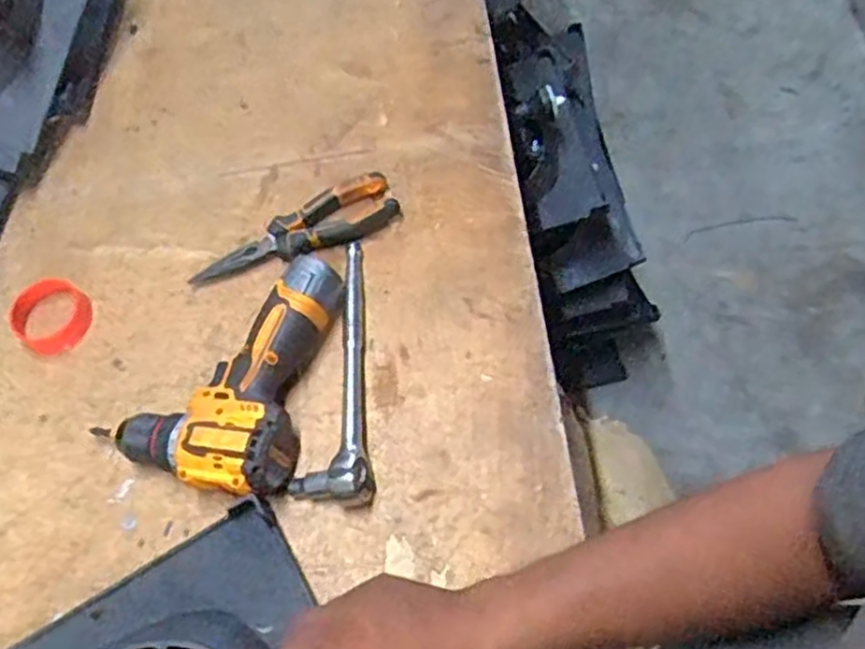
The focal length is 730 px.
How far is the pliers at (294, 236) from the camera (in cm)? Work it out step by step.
Edges: (188, 282), (397, 200)
Real span parallel to the image plane ≈ 21.5 cm
Span in pixels = √((397 - 188)² + (282 - 200)²) = 225 px
Depth = focal length · real span / span in pixels = 730 · 21.5 / 225 = 69.8 cm
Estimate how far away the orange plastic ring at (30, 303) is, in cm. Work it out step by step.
Edges: (7, 315), (93, 315)
Real span parallel to the image plane ≈ 8.0 cm
Span in pixels = 93 - 7 = 86 px
Depth = focal length · real span / span in pixels = 730 · 8.0 / 86 = 67.9 cm
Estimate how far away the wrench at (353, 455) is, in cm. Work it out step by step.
Edges: (360, 241), (299, 498)
Real span parallel to the image plane ≈ 22.9 cm
Span in pixels = √((360 - 299)² + (498 - 241)²) = 264 px
Depth = focal length · real span / span in pixels = 730 · 22.9 / 264 = 63.3 cm
